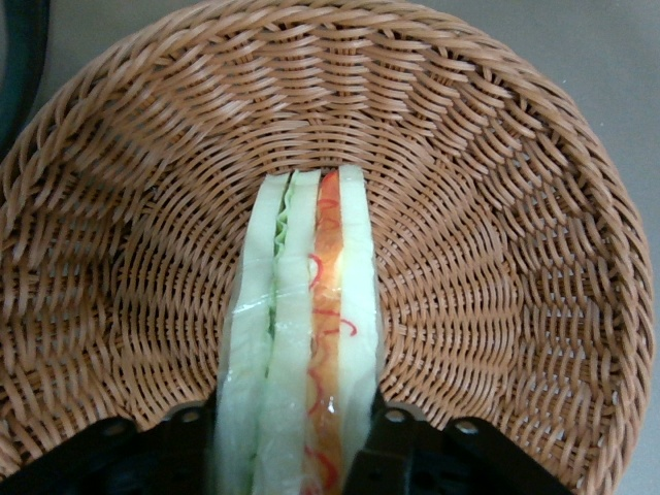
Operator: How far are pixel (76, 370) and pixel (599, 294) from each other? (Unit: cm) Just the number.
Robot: 24.9
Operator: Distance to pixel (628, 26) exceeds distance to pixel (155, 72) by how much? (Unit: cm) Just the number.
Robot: 6.3
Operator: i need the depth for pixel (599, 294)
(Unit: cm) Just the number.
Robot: 18.3
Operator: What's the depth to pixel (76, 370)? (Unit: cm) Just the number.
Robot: 19.1
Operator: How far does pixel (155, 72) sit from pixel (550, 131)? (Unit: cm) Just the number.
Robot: 17.0
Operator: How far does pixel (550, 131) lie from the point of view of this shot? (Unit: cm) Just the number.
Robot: 17.4
